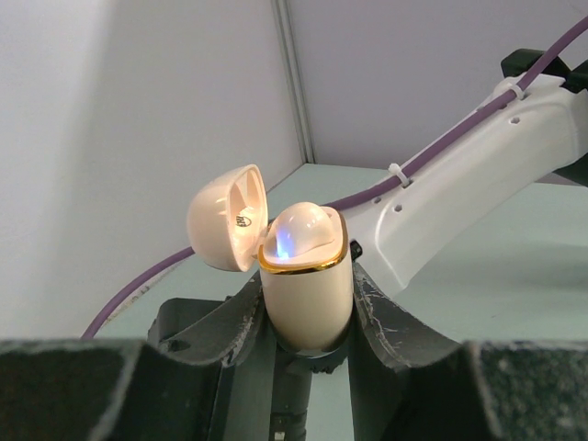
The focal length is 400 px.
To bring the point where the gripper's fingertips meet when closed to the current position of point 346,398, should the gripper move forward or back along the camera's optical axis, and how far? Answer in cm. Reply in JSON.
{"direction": "forward", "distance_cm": 29.0}

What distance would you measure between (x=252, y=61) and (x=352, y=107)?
0.833 feet

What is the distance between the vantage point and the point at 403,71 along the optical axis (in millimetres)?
829

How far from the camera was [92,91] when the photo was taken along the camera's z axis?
603mm

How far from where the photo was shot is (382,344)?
73mm

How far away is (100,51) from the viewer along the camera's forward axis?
60.4 centimetres

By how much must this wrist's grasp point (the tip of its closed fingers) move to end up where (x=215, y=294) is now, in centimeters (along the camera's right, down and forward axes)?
(-13.4, 10.1, 50.1)

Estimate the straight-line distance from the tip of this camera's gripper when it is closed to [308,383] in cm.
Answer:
17.2

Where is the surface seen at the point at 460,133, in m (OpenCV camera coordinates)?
(0.111, -0.058, 0.256)

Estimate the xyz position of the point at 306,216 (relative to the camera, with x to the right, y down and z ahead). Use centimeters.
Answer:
(0.3, -0.1, 9.7)

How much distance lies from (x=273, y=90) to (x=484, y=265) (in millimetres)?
617

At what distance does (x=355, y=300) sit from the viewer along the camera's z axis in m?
0.10

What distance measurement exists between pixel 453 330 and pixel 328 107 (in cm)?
65.6

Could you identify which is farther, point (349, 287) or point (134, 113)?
point (134, 113)

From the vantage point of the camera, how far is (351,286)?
0.10 metres

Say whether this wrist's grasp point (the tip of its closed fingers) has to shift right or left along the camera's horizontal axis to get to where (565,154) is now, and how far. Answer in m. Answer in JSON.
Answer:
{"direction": "right", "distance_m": 0.173}

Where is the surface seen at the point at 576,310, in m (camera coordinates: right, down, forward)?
(0.357, 0.113, 0.473)

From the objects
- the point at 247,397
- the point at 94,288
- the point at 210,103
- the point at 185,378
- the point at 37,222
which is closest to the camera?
the point at 185,378

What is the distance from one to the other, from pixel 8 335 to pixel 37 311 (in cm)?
4.2

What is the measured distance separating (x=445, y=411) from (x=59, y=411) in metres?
0.04

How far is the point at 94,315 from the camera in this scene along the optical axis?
64.8 cm

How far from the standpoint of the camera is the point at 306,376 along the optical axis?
28.7cm

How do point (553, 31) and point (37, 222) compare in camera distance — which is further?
point (553, 31)

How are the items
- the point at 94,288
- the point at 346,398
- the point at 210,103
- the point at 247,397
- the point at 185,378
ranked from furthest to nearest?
the point at 210,103
the point at 94,288
the point at 346,398
the point at 247,397
the point at 185,378

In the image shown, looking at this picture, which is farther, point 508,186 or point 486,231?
point 486,231

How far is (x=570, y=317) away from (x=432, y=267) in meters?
0.19

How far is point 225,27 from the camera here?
793mm
